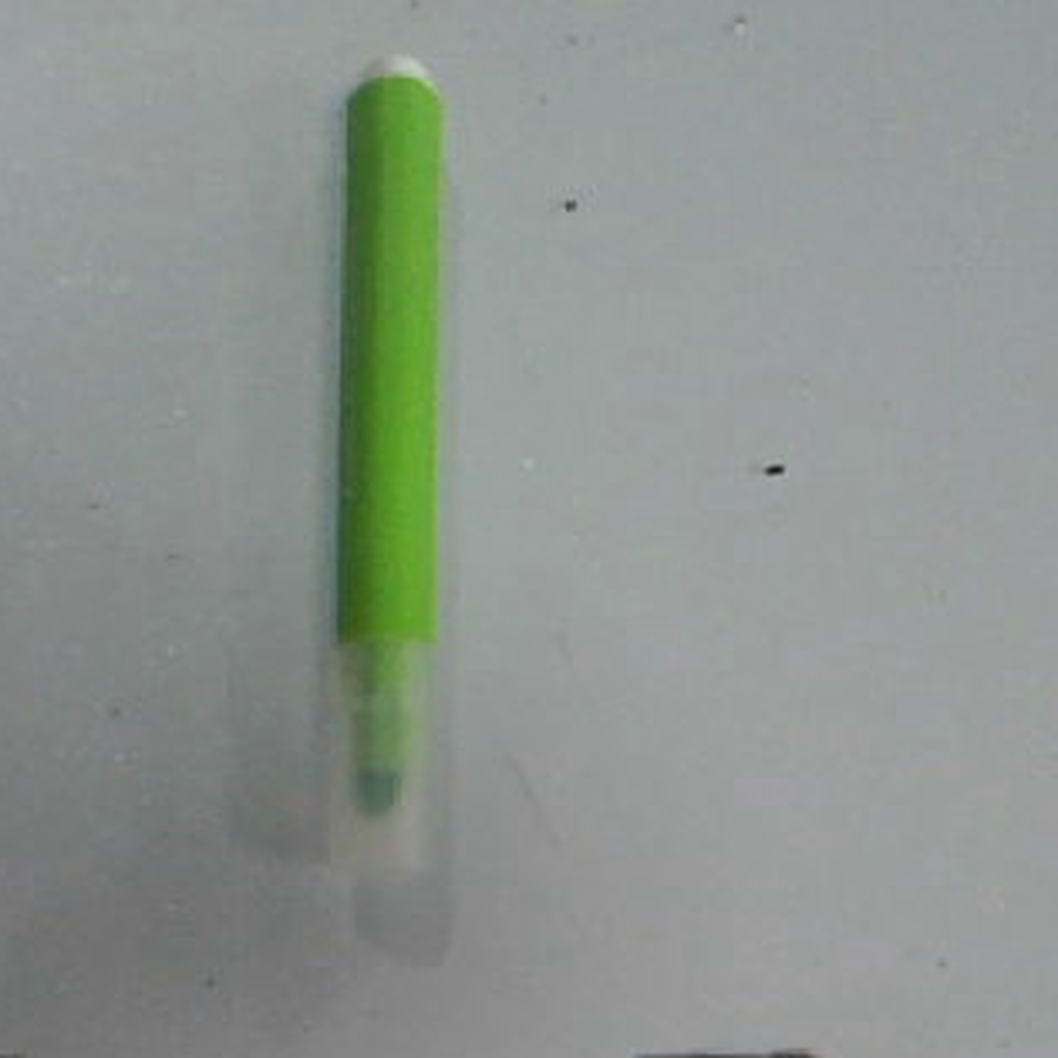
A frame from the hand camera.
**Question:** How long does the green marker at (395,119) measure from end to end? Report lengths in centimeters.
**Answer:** 13.5 cm

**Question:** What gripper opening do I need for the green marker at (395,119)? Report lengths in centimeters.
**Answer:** 1.5 cm

